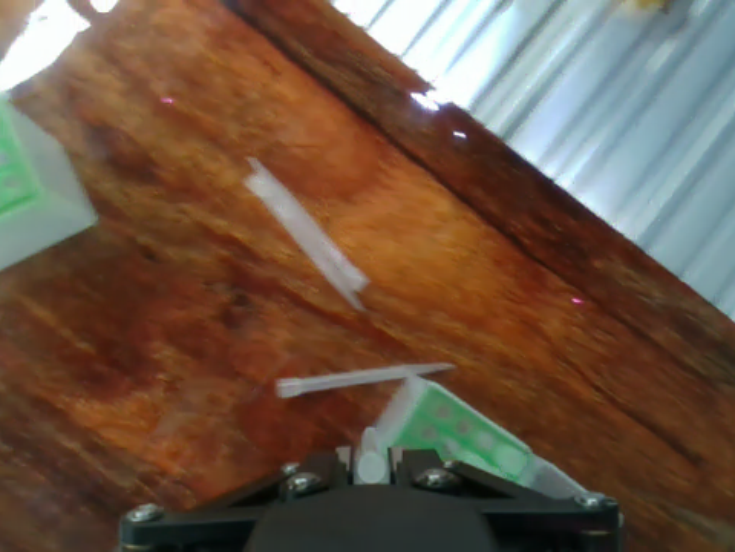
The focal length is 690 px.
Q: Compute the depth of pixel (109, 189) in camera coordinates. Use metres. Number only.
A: 0.584
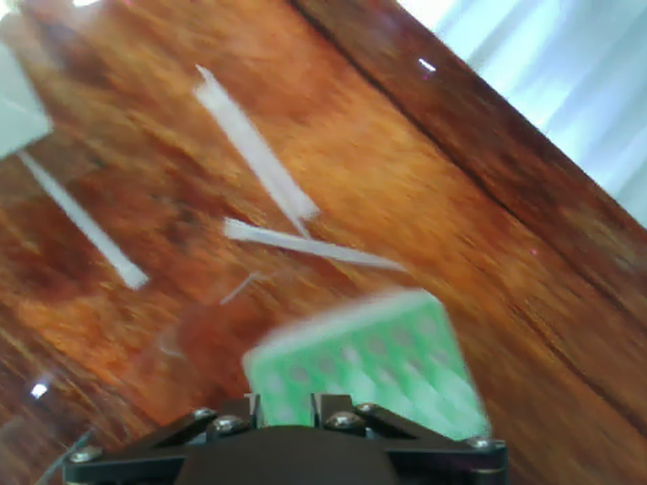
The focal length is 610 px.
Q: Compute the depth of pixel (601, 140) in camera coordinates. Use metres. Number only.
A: 0.418
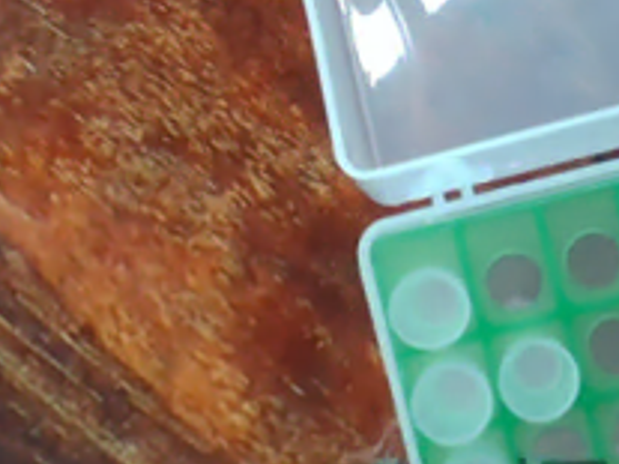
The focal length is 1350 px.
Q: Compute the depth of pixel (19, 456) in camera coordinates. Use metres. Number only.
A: 0.493
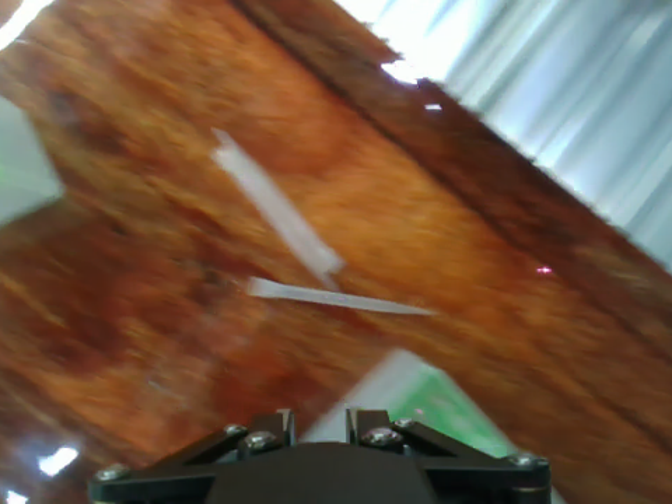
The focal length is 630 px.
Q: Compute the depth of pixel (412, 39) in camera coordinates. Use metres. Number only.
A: 0.540
